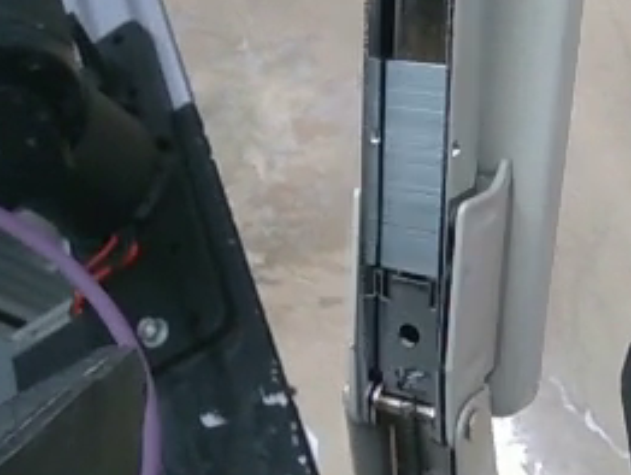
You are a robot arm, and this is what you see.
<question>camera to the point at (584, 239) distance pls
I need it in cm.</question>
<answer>about 35.2 cm</answer>
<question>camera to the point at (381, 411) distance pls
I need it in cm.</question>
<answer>about 17.0 cm</answer>
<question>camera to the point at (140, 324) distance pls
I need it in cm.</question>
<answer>about 42.7 cm</answer>
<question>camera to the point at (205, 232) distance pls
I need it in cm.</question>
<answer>about 43.6 cm</answer>
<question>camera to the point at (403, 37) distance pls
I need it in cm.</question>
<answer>about 14.7 cm</answer>
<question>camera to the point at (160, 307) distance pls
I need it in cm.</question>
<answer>about 42.7 cm</answer>
